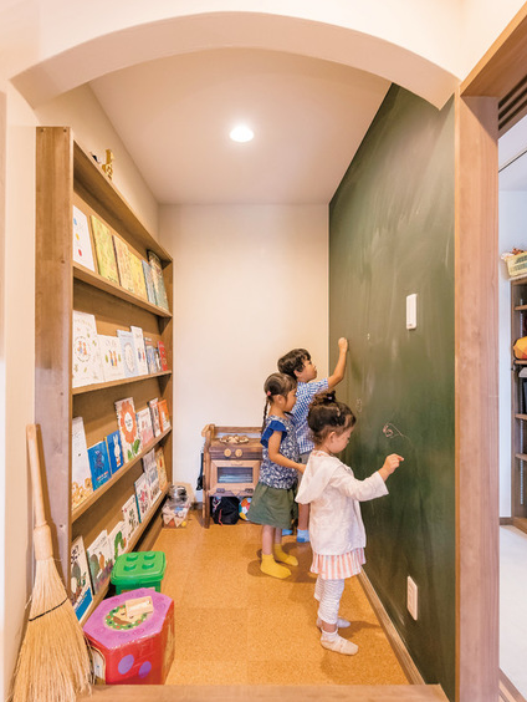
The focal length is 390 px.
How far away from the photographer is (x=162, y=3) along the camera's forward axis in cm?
120

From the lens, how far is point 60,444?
1.27 m

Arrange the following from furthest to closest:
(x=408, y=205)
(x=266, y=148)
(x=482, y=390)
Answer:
(x=266, y=148) → (x=408, y=205) → (x=482, y=390)

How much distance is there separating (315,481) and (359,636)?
2.59 ft

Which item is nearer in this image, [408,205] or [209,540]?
[408,205]

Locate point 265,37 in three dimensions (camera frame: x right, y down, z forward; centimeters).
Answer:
(0, -105, 132)

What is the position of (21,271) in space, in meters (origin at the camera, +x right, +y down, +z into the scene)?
(-0.78, -0.25, 1.21)

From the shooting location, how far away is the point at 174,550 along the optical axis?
2507 mm

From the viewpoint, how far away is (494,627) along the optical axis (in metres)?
1.21

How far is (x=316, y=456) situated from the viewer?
1.70 m

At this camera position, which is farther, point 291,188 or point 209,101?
point 291,188

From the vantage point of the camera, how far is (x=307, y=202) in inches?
131

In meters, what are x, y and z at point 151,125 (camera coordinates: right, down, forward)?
(-0.64, -1.28, 2.19)

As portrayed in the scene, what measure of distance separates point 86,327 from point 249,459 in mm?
1642

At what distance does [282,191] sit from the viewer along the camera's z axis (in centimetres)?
308

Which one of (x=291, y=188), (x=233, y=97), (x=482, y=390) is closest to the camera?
(x=482, y=390)

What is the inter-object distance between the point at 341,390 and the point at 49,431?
6.43ft

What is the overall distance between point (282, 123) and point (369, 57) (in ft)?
3.17

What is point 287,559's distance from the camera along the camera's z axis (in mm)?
2362

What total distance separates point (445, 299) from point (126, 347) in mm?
1630

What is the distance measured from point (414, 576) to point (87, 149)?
2366 mm

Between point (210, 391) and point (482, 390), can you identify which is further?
point (210, 391)

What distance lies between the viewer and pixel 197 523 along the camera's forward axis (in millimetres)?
2953
